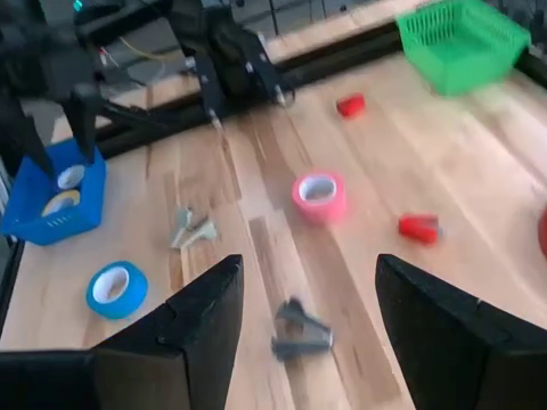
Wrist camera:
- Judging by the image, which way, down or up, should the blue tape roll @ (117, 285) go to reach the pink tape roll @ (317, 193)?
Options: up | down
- up
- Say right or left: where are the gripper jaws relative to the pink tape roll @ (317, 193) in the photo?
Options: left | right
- left
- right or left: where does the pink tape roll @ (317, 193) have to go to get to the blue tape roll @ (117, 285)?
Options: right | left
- left
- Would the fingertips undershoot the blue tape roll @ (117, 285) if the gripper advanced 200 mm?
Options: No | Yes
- Yes
